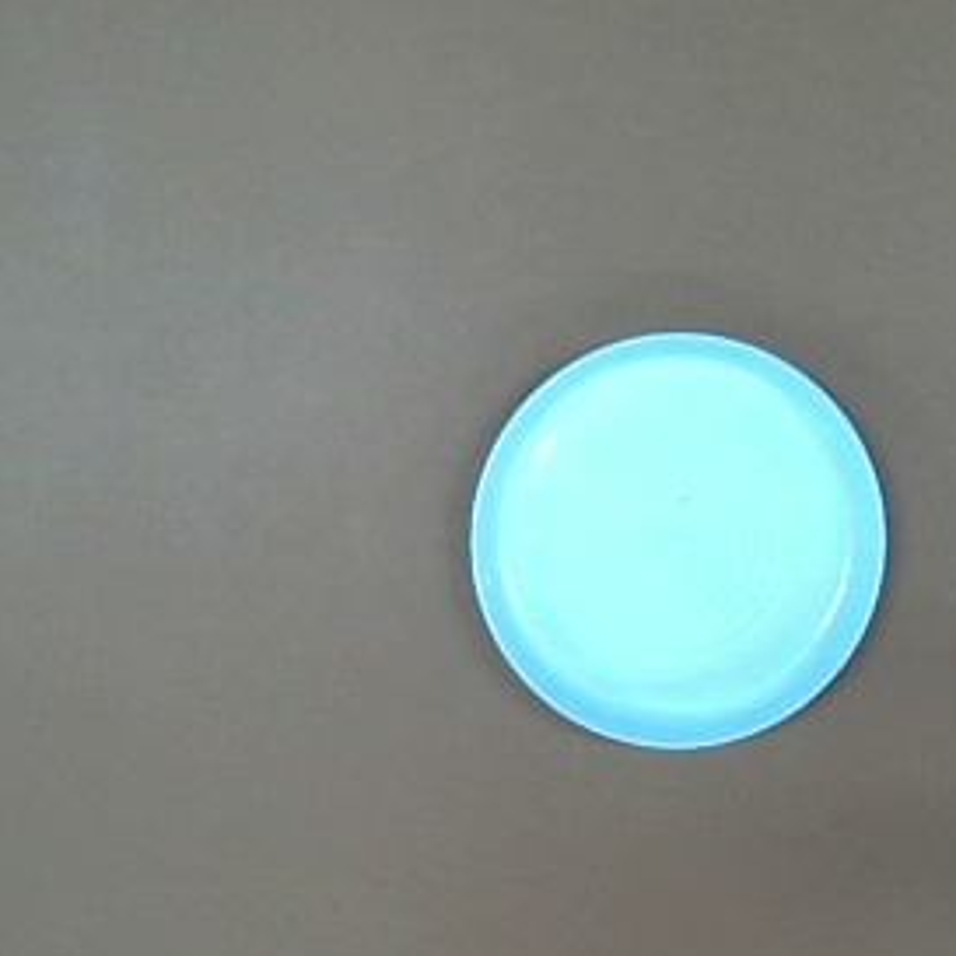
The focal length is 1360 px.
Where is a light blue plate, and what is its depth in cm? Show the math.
Pixel: (677, 509)
Edges: (679, 334), (679, 747)
Span in pixels = 747 − 334 = 413 px
True span ≈ 18.6 cm
Distance from the camera = focal length × true span ÷ span in pixels = 1360 × 18.6 ÷ 413 = 61.2 cm
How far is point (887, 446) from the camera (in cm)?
62.0
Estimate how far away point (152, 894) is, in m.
0.655
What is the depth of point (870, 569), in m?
0.612
